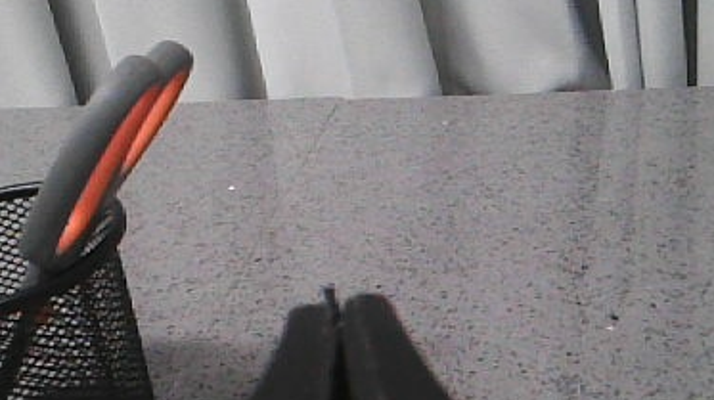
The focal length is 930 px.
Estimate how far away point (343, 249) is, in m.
0.477
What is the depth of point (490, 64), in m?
0.684
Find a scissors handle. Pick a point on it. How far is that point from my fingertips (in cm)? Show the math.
Where the fingertips would meet: at (347, 370), depth ≈ 11.7 cm
Scissors handle: at (133, 102), depth ≈ 25.2 cm
Forward = object depth - fingertip depth = 25.2 - 11.7 = 13.5 cm
Right of the fingertips ≈ -5.7 cm
Down from the fingertips ≈ -3.5 cm
Total distance = √(forward² + right² + down²) = √(13.5² + (-5.7)² + (-3.5)²) = 15.1 cm
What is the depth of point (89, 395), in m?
0.316
